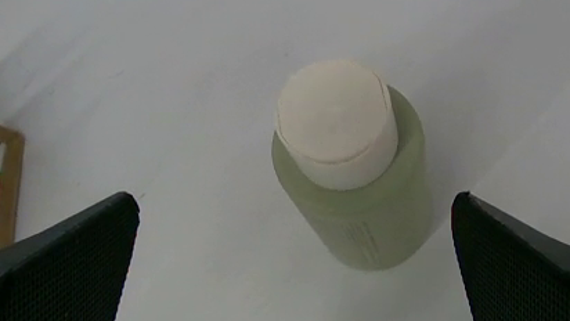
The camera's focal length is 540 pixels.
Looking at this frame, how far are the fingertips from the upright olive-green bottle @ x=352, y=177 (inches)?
2.9 in from the fingertips.

